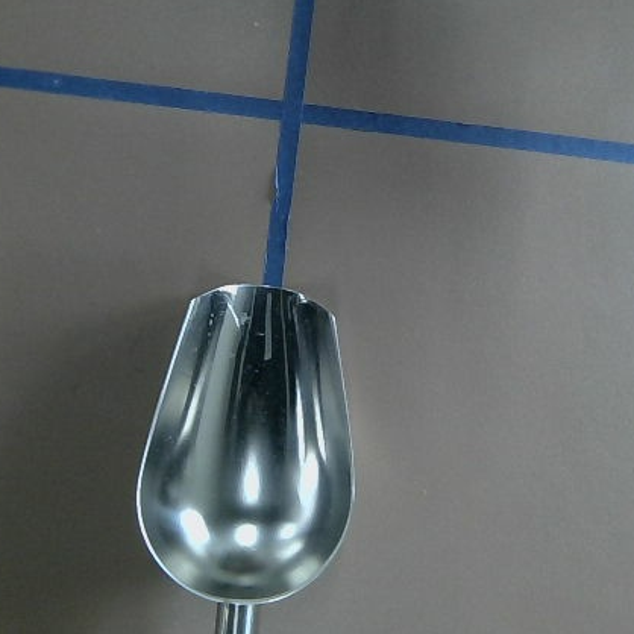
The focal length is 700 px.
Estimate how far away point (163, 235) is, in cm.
35.3
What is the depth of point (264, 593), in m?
0.312
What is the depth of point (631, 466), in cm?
36.6
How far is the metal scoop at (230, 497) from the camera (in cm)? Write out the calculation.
Real span ≈ 9.7 cm
Endpoints: (138, 497), (352, 497)
Span in pixels = 352 - 138 = 214 px
Distance from the camera = focal length · real span / span in pixels = 700 · 9.7 / 214 = 31.7 cm
